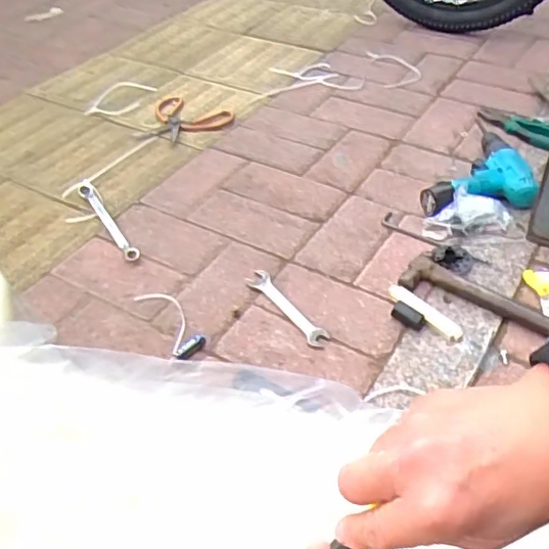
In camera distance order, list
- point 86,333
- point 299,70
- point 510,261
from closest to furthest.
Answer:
point 86,333
point 510,261
point 299,70

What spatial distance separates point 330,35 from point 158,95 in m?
0.450

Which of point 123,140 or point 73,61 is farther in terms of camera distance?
point 73,61

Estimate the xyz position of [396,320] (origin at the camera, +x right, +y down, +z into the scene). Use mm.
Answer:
(157, 60, 778)

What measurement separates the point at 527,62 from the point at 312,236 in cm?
77.7

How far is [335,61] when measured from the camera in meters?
1.289

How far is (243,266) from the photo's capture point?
852mm

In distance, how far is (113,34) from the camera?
1.359 meters

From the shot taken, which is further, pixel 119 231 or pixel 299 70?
pixel 299 70

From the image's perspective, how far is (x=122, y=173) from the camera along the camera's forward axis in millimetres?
1000

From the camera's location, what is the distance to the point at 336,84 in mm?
1234

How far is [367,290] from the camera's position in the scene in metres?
0.819

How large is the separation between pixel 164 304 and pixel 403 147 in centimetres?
53.7

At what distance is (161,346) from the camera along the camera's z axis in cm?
75.2

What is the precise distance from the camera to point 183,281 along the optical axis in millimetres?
832

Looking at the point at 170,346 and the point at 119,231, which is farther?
the point at 119,231

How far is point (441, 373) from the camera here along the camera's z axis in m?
0.726

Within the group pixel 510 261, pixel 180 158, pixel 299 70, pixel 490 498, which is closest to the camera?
pixel 490 498

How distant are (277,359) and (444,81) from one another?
825mm

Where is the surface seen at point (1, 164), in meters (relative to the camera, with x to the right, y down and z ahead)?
(-0.458, -0.185, 1.006)

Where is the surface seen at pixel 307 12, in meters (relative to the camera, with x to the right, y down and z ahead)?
(0.080, -0.640, 1.467)

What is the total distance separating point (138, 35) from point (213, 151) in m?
0.484

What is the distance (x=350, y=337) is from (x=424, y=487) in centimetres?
49.9
